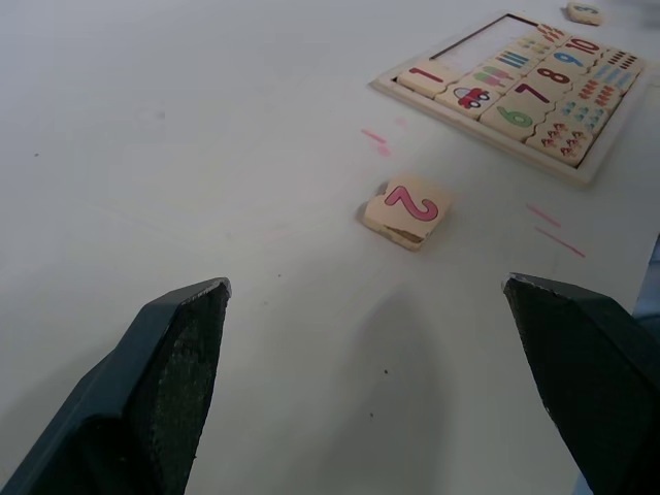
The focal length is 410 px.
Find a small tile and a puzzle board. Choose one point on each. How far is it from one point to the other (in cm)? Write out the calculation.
Small tile: pixel (404, 213), depth ~ 16.5 cm
Puzzle board: pixel (551, 95), depth ~ 24.7 cm
Gap across the image ~ 13.2 cm
Depth gap = 24.7 - 16.5 = 8.2 cm
Distance = sqrt(gap across the image**2 + depth gap**2) = sqrt(13.2**2 + 8.2**2) = 15.5 cm
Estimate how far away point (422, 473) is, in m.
0.106
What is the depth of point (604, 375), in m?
0.066
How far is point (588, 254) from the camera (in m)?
0.168
